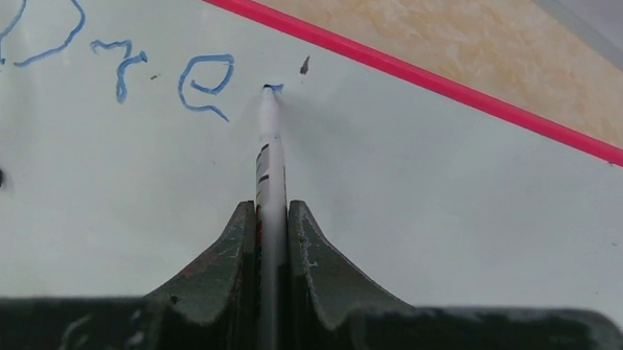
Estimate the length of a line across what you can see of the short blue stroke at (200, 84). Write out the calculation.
Physical size ≈ 1.9 cm
Edges: (179, 83), (224, 87)
Size in the image = √((224 − 179)² + (87 − 83)²) = 45 px
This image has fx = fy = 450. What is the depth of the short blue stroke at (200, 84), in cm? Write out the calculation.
Depth = focal length × physical size / size in the image = 450 × 1.9 / 45 = 19.0 cm
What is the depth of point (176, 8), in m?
0.17
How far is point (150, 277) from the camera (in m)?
0.26
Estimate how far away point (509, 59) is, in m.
0.45
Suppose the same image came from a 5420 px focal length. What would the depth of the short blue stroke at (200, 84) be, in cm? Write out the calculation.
Depth = focal length × physical size / size in the image = 5420 × 1.9 / 45 = 228.8 cm
